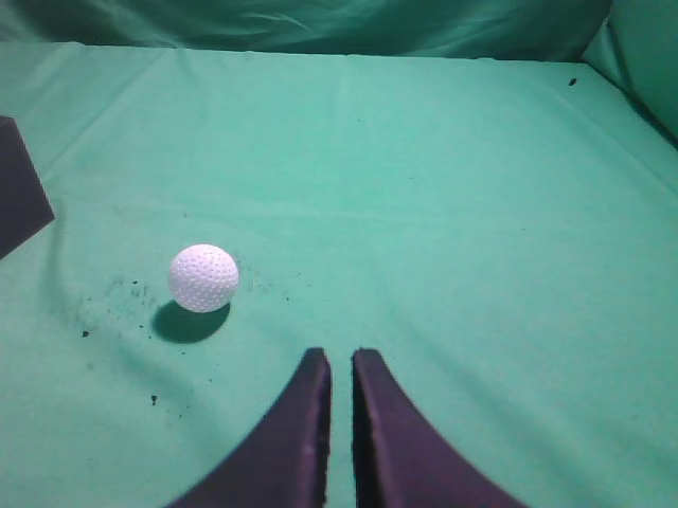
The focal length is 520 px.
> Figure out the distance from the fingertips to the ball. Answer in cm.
17.6
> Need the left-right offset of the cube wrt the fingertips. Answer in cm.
left by 20.4
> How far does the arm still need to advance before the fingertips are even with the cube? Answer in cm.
22.9
